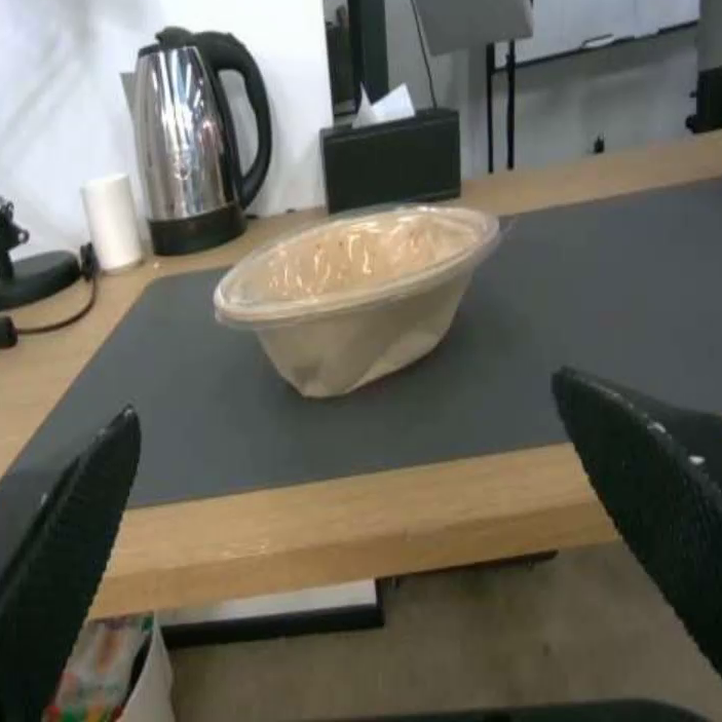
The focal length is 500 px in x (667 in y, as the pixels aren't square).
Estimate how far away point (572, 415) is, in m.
0.11
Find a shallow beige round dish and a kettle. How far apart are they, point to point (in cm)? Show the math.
Shallow beige round dish: pixel (344, 299), depth ≈ 27.9 cm
Kettle: pixel (197, 191), depth ≈ 71.2 cm
Difference across the image ≈ 23.2 cm
Depth difference = 71.2 - 27.9 = 43.3 cm
Straight-line distance = √(difference across the image² + depth difference²) = √(23.2² + 43.3²) = 49.1 cm
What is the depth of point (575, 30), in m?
2.40
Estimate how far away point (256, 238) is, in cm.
75.0
